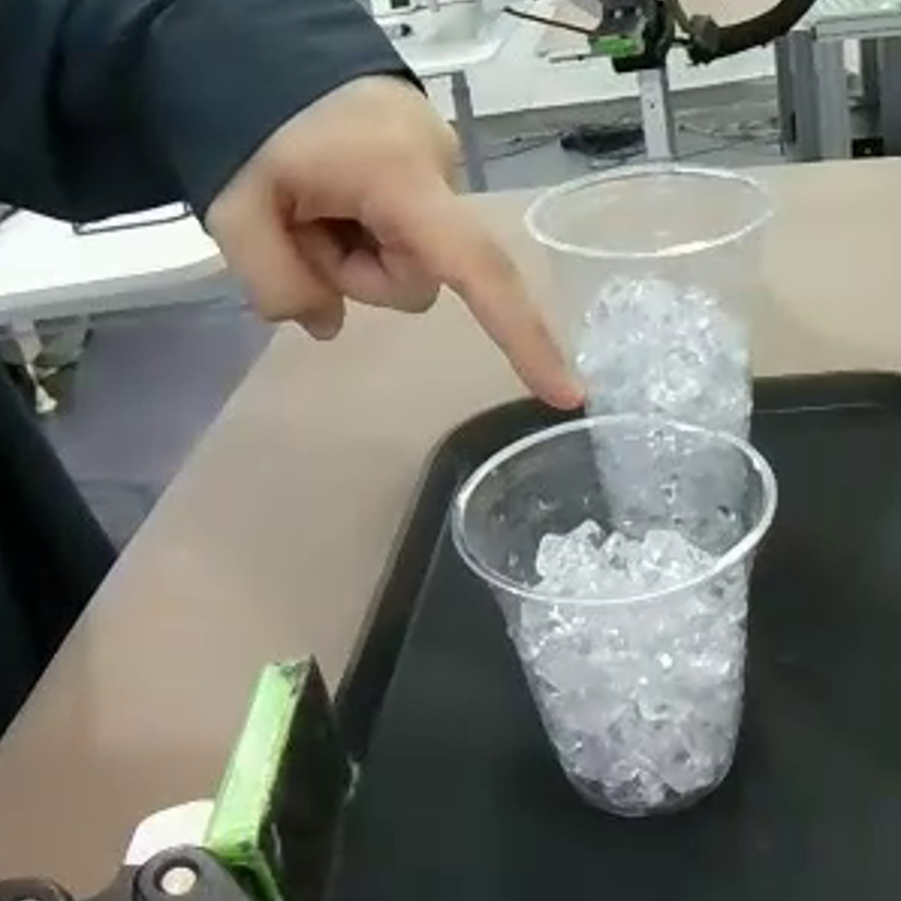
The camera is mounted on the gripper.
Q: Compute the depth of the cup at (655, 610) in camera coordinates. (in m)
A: 0.279
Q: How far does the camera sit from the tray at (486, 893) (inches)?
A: 12.1
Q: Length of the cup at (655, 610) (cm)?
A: 12.1
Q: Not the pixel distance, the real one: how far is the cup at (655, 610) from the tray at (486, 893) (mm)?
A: 117
